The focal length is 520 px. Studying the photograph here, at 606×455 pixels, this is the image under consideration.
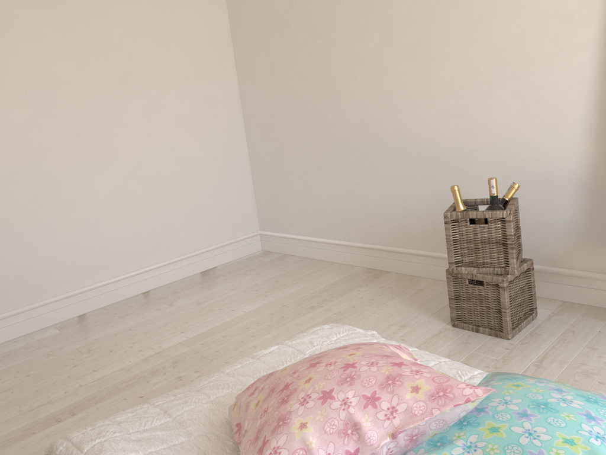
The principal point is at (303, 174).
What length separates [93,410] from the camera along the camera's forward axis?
80.6 inches

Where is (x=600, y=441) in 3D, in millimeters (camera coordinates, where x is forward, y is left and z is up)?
(596, -340, -304)

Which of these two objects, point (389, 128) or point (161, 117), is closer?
point (389, 128)

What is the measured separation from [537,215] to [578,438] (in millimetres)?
2062

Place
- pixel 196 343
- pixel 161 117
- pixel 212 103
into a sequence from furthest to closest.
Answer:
pixel 212 103 > pixel 161 117 > pixel 196 343

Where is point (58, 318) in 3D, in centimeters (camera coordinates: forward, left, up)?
(309, 145, -85)

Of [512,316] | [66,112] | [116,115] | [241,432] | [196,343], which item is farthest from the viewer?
[116,115]

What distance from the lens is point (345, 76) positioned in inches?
126

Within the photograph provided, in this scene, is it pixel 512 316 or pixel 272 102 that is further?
pixel 272 102

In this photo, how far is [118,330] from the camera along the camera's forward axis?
9.33ft

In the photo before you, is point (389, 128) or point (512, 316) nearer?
point (512, 316)

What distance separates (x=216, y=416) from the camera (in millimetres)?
963

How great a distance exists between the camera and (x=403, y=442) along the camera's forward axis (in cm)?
67

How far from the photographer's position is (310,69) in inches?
134

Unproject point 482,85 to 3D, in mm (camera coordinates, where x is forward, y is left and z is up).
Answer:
(2576, -886, 443)

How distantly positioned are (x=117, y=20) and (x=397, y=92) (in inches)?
72.8

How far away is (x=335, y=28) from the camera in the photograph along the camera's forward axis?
3.19 metres

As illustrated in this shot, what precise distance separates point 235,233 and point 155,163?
2.78ft

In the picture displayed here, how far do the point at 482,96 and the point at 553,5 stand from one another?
1.67ft

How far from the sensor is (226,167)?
154 inches

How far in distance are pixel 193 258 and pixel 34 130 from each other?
1346 mm

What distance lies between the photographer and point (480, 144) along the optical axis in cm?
264

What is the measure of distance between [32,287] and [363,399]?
2.85 m
